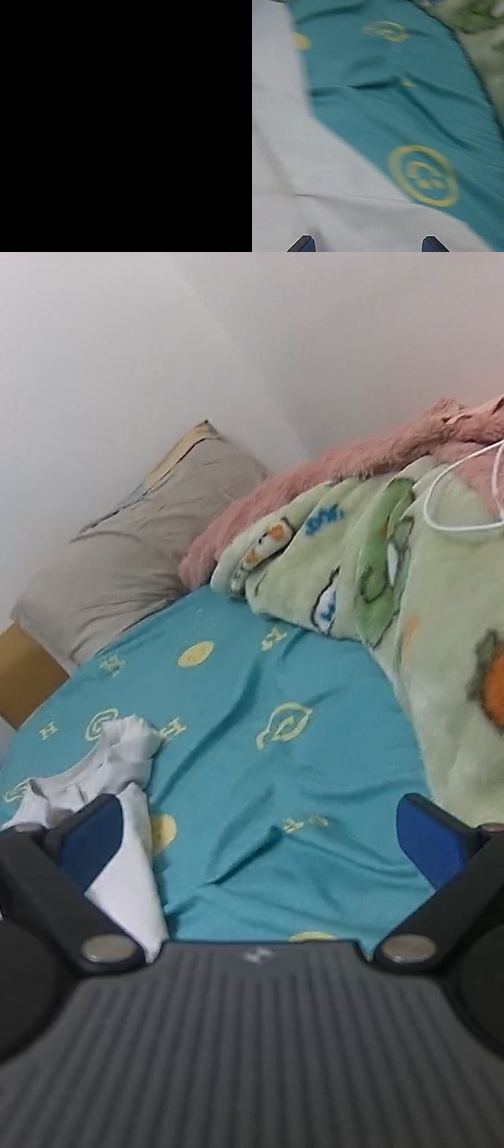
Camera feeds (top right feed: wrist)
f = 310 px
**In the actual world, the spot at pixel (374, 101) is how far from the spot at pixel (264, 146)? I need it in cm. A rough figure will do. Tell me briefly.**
roughly 15 cm

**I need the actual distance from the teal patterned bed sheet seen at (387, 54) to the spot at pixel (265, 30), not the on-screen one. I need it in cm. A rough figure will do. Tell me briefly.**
roughly 20 cm

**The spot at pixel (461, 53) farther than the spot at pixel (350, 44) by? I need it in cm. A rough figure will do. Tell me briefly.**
Around 8 cm deeper.

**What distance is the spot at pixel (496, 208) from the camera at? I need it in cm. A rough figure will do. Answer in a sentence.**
That's 33 cm.

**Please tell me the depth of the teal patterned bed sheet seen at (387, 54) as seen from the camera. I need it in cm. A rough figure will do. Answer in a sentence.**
It's roughly 49 cm from the lens.

